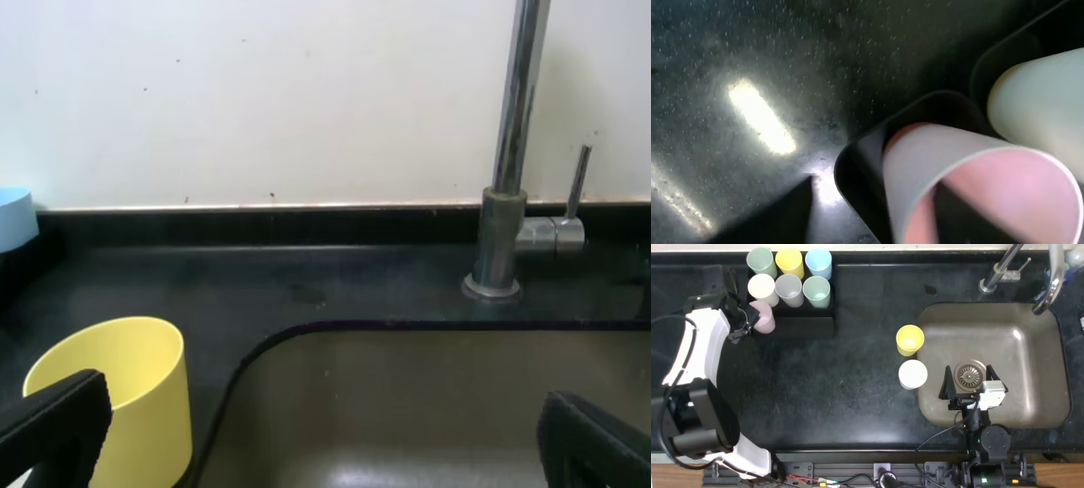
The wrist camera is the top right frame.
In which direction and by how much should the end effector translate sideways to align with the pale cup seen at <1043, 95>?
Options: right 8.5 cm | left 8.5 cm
right 8.5 cm
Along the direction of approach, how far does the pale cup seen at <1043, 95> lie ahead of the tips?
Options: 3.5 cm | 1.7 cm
3.5 cm
